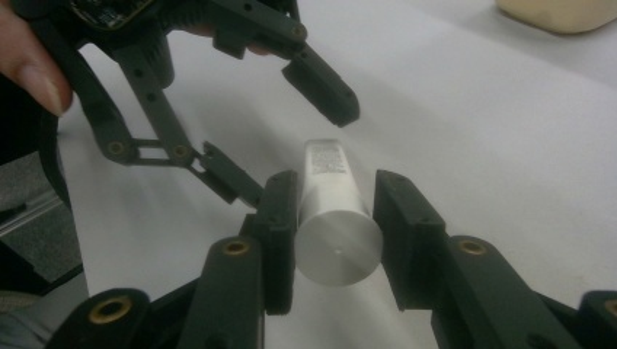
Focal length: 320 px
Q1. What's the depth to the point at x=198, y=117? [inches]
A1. Approx. 9.3 inches

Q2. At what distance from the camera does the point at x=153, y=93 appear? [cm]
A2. Approx. 12.3 centimeters

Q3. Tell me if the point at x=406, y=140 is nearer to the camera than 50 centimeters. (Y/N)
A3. Y

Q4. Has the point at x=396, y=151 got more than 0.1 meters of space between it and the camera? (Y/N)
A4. Y

